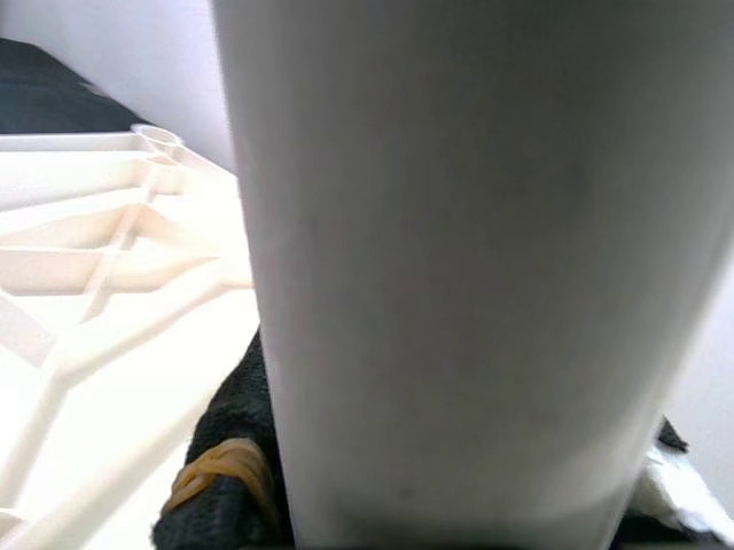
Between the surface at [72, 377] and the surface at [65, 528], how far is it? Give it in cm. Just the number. 8.8
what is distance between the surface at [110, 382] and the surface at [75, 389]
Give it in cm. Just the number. 2.0
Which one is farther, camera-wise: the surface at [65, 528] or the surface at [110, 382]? surface at [110, 382]
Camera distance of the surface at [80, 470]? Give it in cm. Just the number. 22.3
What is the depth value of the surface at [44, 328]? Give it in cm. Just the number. 27.4
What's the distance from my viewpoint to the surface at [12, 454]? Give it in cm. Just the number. 21.7
